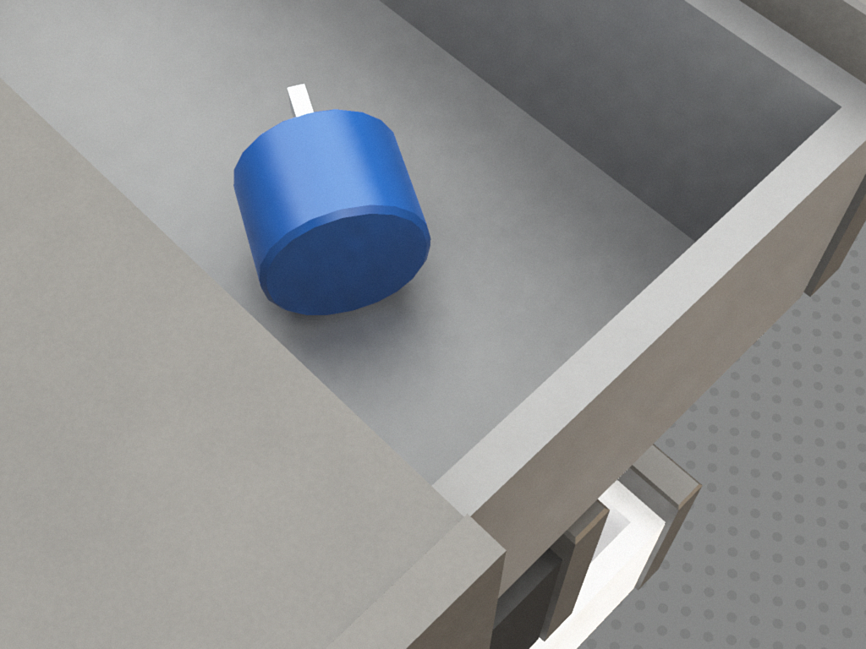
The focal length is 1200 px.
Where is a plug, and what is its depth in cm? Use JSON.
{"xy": [329, 210], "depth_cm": 25.4}
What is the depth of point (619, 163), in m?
0.302
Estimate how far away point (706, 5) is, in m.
0.246
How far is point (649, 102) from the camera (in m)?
0.277
